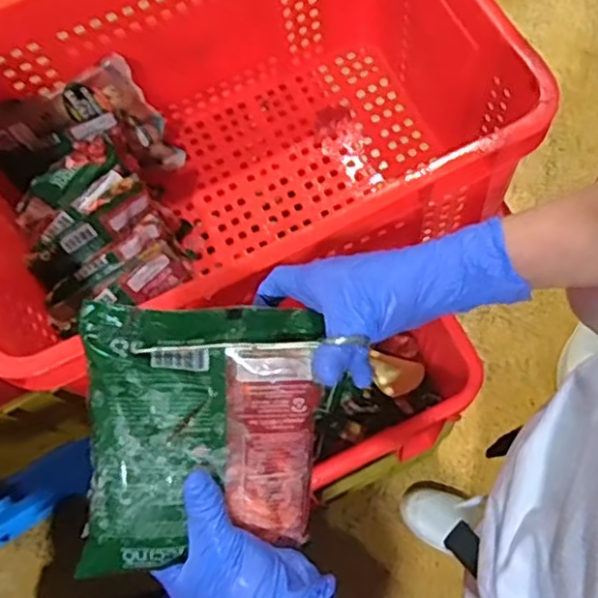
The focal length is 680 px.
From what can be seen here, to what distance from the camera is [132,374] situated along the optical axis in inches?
15.56

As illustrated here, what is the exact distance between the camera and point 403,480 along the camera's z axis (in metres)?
1.200

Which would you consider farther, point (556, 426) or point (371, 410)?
point (371, 410)

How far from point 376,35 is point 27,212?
1.516 ft

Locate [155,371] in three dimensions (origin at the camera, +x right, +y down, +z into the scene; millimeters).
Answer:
(-82, 42, 400)

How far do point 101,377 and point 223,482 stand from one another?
0.091 m

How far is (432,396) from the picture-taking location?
0.949 metres

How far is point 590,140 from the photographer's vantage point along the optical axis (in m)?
1.371

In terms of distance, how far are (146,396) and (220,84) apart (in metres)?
0.548

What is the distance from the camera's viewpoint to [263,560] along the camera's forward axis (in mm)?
391

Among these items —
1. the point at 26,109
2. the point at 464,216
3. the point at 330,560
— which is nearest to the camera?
the point at 464,216

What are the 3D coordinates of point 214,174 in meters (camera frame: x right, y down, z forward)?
(-0.101, -0.151, 0.842)

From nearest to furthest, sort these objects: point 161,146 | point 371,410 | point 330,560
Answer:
point 161,146 < point 371,410 < point 330,560

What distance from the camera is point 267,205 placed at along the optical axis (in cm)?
82.4

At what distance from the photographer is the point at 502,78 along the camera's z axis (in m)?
0.619

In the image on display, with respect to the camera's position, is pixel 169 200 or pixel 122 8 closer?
pixel 122 8

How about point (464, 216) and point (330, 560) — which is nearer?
point (464, 216)

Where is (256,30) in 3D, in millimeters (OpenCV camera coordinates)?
(-47, -310, 799)

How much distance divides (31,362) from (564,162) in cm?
116.5

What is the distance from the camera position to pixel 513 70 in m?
0.596

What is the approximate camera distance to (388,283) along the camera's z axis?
395 mm

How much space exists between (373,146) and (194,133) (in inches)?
8.76

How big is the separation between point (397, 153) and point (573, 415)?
1.698 feet
